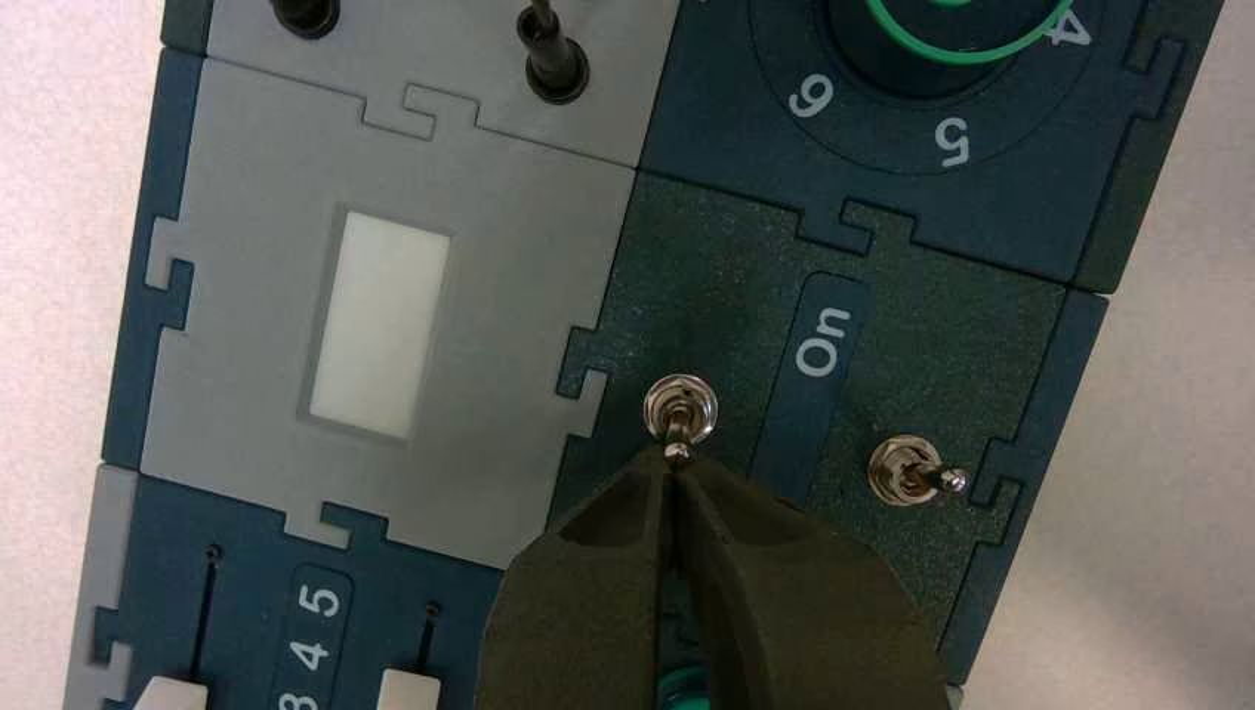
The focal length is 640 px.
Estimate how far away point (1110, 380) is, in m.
0.15
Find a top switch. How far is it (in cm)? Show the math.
Location: (682, 414)
Endpoints: (652, 437), (708, 385)
Span in pixels = √((708 - 652)² + (437 - 385)²) = 76 px
Real span ≈ 1.7 cm
Distance from the camera = focal length · real span / span in pixels = 640 · 1.7 / 76 = 14.3 cm
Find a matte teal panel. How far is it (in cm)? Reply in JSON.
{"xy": [768, 235], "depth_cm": 14.1}
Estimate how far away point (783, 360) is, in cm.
14.5
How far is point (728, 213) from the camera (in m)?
0.14
